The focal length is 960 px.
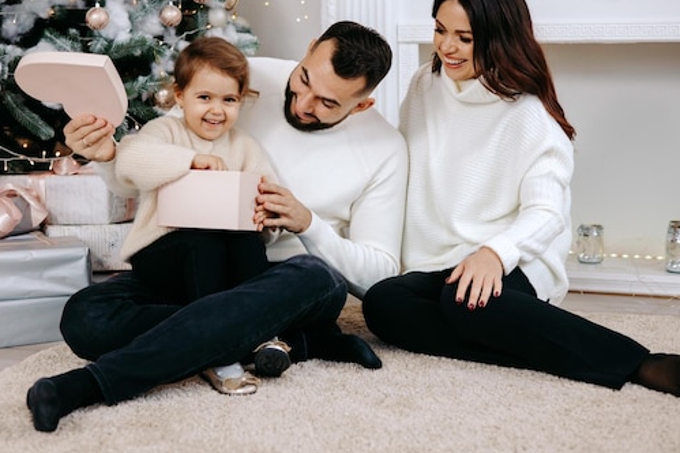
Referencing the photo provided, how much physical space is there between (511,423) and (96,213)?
1.37 meters

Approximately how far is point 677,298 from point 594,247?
296 mm

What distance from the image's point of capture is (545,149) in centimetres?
185

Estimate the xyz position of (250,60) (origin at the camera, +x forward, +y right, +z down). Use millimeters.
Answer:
(2119, -198, -365)

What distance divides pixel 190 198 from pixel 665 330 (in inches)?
45.1

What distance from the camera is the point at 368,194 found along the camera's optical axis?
6.55ft

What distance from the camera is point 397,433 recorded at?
58.0 inches

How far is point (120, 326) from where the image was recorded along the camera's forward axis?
1.73m

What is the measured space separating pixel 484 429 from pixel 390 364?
373 mm

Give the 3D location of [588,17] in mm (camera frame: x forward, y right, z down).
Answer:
(2701, 696, -587)

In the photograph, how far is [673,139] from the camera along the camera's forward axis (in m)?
2.95

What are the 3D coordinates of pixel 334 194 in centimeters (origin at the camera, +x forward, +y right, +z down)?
(198, -1, -7)

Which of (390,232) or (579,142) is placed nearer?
(390,232)

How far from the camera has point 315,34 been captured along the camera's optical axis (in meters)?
3.25

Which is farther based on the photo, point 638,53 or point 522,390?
point 638,53

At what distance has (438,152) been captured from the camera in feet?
6.62

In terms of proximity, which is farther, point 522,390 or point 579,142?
point 579,142

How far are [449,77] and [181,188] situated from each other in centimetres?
62

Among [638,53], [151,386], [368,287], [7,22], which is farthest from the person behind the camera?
[638,53]

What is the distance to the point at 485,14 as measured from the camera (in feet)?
6.09

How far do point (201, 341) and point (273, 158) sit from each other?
0.53m

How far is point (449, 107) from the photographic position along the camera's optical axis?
6.61ft

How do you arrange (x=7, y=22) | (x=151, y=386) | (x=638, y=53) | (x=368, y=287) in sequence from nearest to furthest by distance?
(x=151, y=386) < (x=368, y=287) < (x=7, y=22) < (x=638, y=53)
